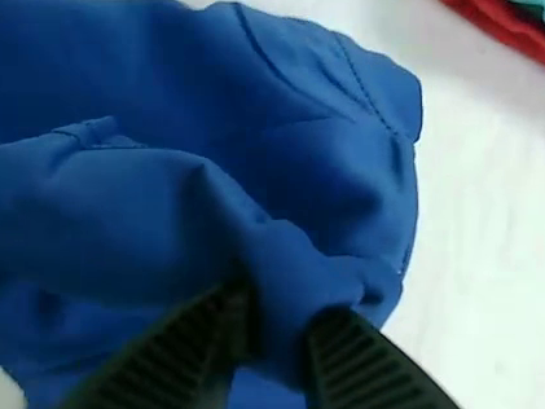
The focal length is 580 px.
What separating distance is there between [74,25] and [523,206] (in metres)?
0.190

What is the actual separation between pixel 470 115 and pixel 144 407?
7.77 inches

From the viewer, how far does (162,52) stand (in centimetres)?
20.5

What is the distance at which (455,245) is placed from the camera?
0.783 feet

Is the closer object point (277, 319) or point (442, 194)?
point (277, 319)

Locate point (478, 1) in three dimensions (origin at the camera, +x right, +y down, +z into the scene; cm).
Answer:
(8.0, -7.9, 22.6)

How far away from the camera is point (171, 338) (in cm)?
11.0

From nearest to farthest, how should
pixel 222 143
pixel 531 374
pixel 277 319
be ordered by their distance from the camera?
1. pixel 277 319
2. pixel 222 143
3. pixel 531 374

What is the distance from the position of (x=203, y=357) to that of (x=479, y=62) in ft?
0.641

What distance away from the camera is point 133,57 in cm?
20.8

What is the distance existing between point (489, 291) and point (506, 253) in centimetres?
1.8

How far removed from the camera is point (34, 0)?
8.33 inches

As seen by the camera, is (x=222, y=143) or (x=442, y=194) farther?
(x=442, y=194)

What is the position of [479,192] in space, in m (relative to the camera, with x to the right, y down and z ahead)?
(0.087, -0.005, 0.242)

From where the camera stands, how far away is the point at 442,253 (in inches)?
9.36

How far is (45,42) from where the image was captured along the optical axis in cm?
21.1

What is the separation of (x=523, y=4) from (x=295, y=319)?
0.526 ft

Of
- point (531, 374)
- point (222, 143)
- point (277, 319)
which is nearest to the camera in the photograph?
point (277, 319)

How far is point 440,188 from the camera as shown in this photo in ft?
0.789

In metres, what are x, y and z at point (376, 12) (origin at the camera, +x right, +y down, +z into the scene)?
(0.044, -0.081, 0.245)

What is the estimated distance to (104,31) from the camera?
20.9 centimetres
